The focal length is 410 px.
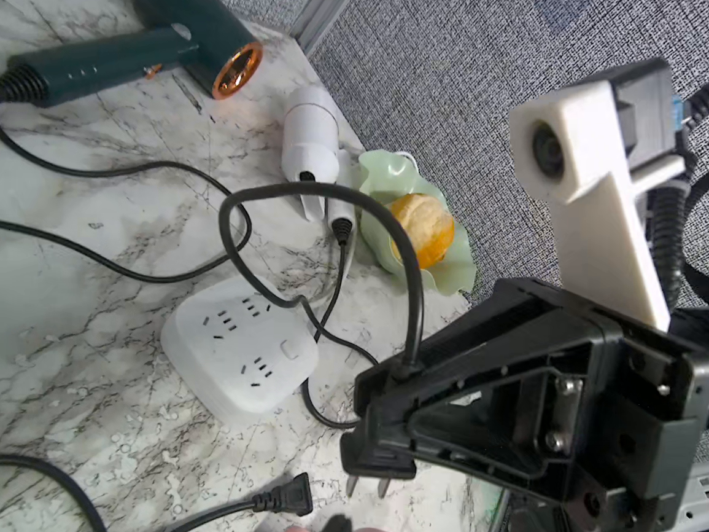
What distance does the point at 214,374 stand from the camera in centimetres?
29.2

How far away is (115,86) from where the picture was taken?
400 mm

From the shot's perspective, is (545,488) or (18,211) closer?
(545,488)

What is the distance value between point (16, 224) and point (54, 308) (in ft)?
0.173

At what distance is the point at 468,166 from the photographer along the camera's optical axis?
2.237ft

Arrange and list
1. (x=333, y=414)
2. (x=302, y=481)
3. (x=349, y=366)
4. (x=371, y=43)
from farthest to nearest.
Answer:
(x=371, y=43)
(x=349, y=366)
(x=333, y=414)
(x=302, y=481)

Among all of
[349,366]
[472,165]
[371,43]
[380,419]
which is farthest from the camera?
[371,43]

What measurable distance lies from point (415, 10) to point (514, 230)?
36.6cm

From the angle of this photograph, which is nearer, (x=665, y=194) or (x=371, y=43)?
(x=665, y=194)

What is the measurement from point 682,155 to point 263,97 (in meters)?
0.524

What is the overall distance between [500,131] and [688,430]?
0.609 meters

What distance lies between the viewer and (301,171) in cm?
46.7

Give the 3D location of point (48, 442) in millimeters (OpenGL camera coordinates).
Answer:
(-161, -90, -247)

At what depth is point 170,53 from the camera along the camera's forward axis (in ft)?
1.422

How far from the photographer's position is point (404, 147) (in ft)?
2.411

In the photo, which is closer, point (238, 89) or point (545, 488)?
point (545, 488)

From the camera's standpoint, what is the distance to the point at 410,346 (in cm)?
13.4

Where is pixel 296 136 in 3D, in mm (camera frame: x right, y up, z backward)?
(-58, 133, -485)

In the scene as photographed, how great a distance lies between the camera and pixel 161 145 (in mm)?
413

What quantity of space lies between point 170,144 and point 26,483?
0.279m

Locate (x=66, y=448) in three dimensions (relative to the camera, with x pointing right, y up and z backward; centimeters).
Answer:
(-15.5, -9.5, -25.0)

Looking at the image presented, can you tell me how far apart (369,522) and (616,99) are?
1.119 ft

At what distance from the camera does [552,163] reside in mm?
127
